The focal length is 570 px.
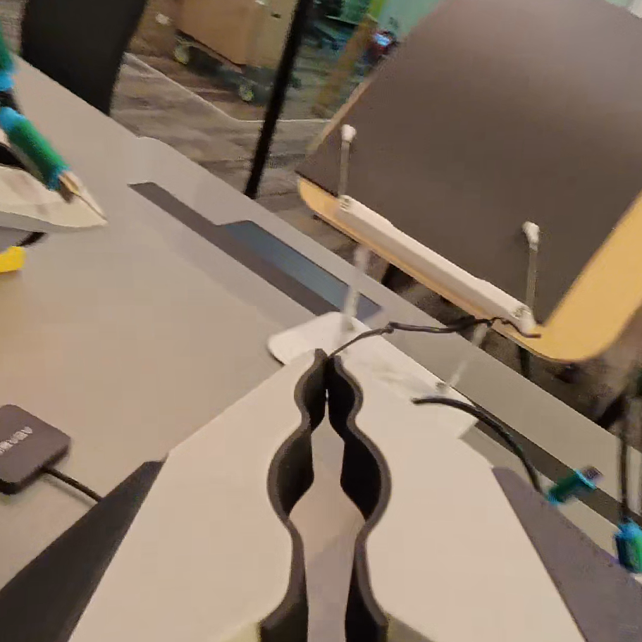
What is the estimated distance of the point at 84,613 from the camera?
0.214 feet

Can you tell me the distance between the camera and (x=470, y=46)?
25.05 inches

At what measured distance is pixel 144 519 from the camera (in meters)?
0.081

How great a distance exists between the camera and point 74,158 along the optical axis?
0.853 meters

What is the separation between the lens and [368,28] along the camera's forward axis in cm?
430.7

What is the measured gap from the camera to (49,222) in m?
0.295

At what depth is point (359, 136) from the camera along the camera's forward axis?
23.45 inches

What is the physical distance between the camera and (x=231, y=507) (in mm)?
83
